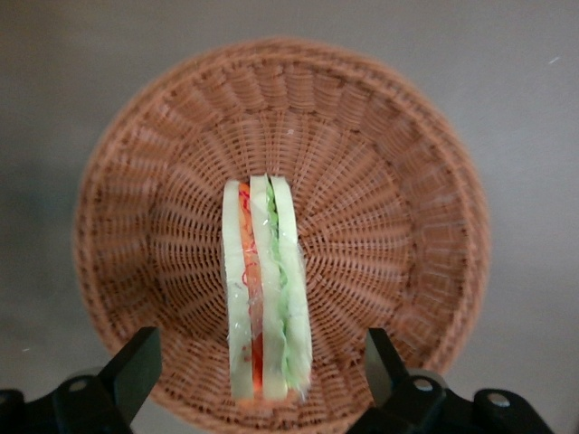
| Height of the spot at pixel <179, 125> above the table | 2.5 cm |
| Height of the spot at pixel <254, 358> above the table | 10.8 cm |
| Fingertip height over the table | 13.9 cm |
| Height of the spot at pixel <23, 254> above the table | 0.0 cm |
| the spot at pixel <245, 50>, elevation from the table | 5.3 cm |
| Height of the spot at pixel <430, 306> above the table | 3.2 cm |
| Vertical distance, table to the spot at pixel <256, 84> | 3.3 cm |
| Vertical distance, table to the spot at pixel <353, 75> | 5.4 cm |
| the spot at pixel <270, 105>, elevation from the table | 1.6 cm |
